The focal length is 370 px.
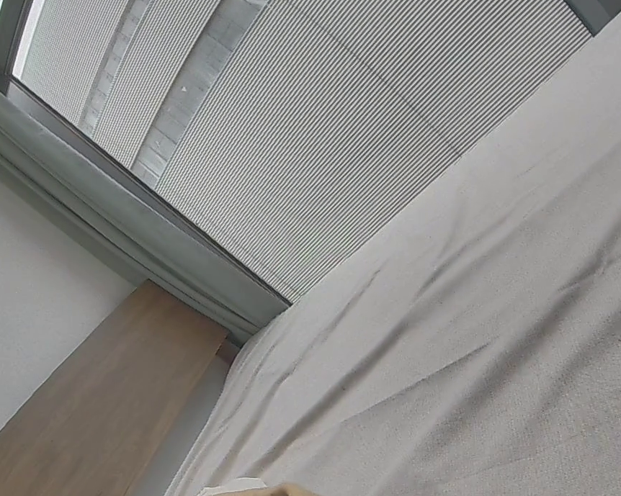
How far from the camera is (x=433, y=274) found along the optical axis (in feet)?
1.934

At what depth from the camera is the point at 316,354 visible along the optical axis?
74.5 cm

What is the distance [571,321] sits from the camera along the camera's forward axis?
0.963 feet

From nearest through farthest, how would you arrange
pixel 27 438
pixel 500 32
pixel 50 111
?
1. pixel 27 438
2. pixel 500 32
3. pixel 50 111

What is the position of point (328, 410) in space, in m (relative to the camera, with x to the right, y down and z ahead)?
(0.029, 0.244, 0.529)

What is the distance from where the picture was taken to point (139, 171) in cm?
132.6

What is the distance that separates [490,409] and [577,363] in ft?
0.289

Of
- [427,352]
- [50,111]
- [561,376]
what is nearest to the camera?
[561,376]

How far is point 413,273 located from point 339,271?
17.04 inches

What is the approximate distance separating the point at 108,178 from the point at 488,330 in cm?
128.0

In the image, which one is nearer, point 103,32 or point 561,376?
point 561,376

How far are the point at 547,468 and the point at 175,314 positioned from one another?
131.4 cm

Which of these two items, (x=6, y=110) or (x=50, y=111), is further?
(x=50, y=111)

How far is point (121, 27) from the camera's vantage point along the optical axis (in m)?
1.103

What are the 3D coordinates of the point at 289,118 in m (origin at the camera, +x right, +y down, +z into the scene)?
(-0.061, -0.396, 1.129)

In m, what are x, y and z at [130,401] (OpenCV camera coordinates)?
(-0.555, 0.456, 1.002)

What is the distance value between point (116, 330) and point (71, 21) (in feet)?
3.725

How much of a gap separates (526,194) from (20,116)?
1.591 meters

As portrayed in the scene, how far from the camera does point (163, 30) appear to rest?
108.5 cm

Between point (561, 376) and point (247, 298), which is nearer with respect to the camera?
point (561, 376)

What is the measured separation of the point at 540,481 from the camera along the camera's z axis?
0.210 meters

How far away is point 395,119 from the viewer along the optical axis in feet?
3.477

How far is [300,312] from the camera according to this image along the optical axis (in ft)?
3.575
